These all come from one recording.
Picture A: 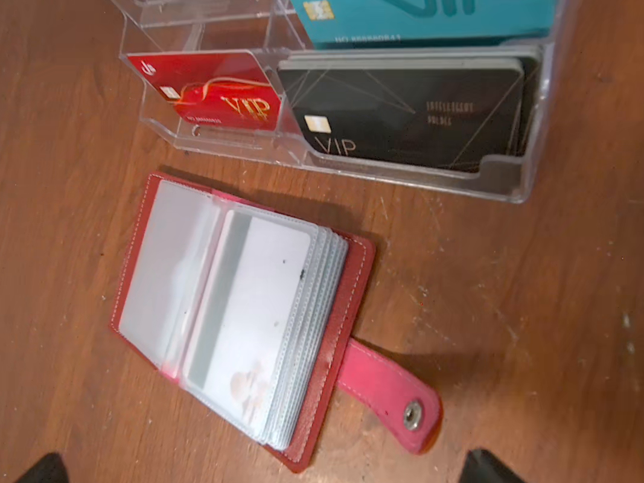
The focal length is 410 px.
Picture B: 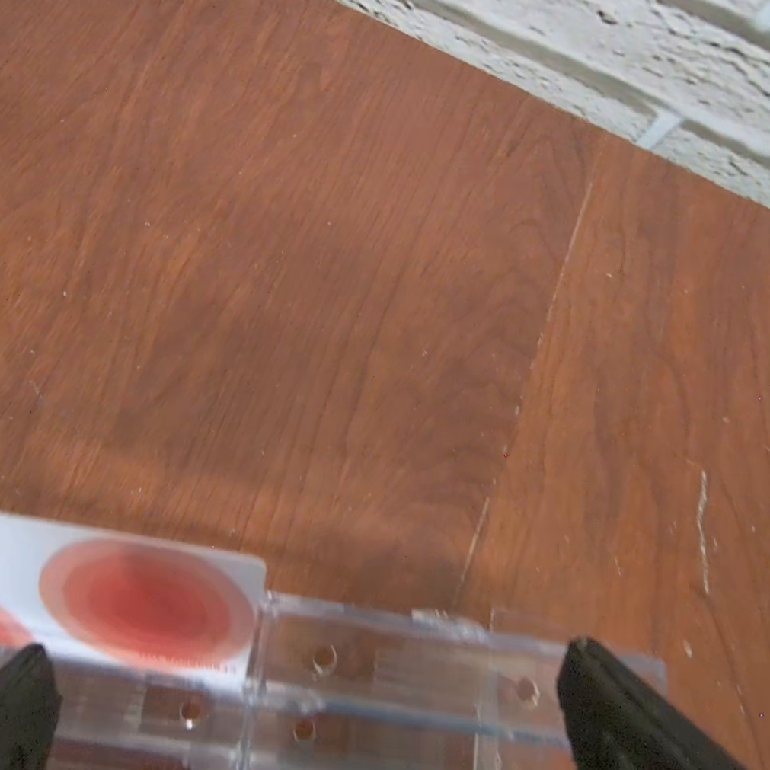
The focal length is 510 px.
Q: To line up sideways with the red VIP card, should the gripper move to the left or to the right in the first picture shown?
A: left
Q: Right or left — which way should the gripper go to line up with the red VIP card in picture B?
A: left
